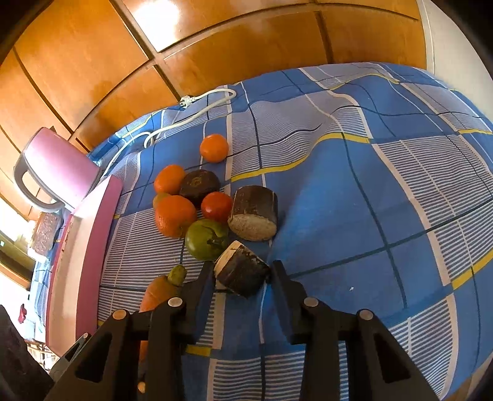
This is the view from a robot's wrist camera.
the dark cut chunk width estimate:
1.2in
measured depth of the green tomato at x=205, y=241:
5.2in
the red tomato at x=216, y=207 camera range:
6.0in
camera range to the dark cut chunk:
4.2in
